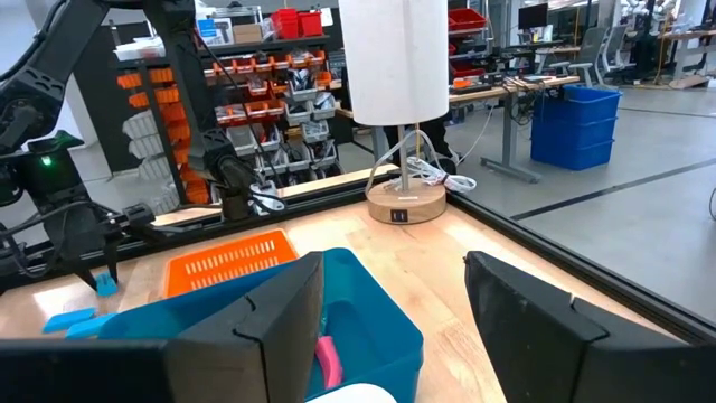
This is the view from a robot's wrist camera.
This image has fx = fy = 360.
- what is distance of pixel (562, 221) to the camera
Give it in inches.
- 91.0 inches
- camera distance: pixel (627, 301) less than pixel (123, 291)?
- Yes
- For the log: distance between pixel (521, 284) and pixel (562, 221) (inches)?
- 101.2 inches
